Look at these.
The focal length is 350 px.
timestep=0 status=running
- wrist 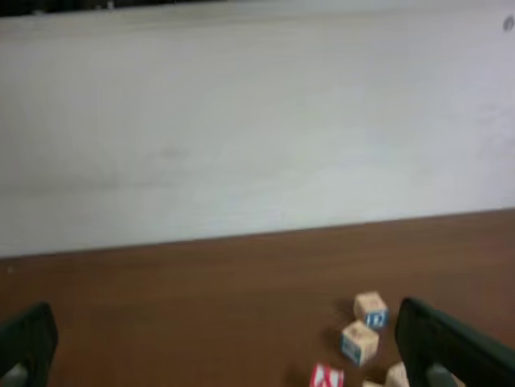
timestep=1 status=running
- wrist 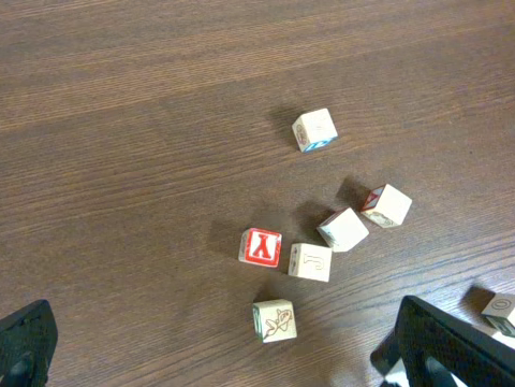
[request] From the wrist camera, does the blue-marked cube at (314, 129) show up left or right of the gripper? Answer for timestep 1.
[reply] right
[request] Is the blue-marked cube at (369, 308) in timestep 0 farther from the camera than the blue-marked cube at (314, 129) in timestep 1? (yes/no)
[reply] Yes
